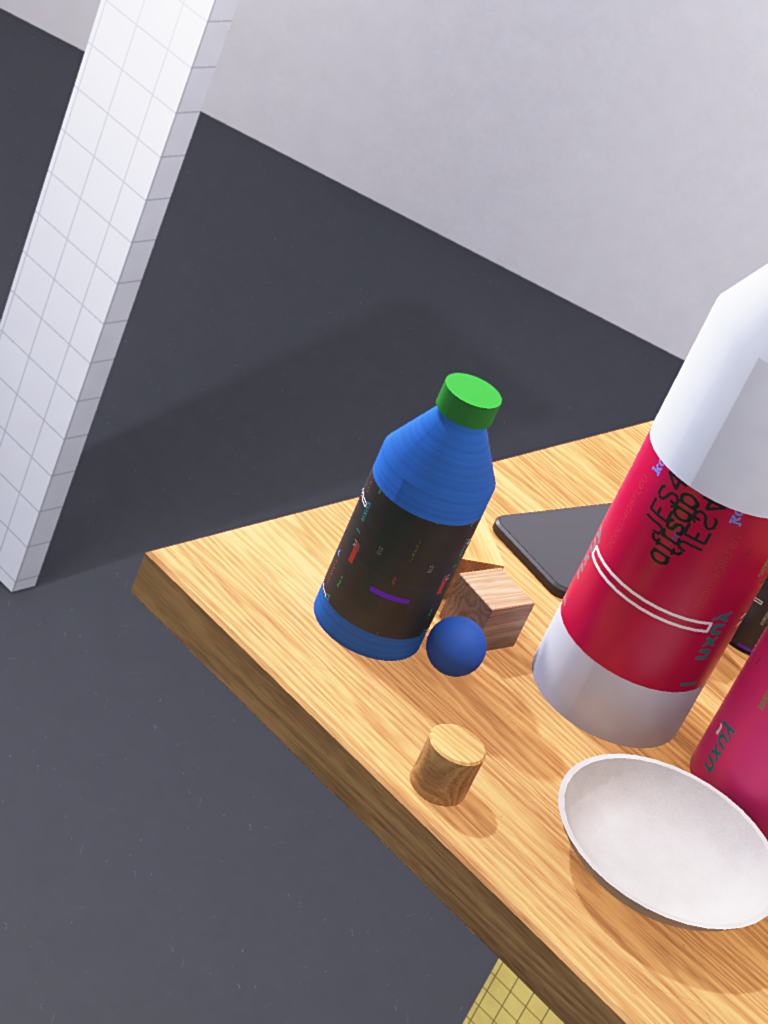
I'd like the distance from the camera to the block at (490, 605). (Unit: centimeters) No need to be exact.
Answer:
113 cm.
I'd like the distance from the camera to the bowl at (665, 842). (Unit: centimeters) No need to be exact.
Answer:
107 cm.
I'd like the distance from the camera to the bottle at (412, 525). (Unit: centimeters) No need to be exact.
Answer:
107 cm.
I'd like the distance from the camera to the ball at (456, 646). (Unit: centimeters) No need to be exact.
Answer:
110 cm.
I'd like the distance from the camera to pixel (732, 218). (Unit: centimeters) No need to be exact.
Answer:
375 cm.
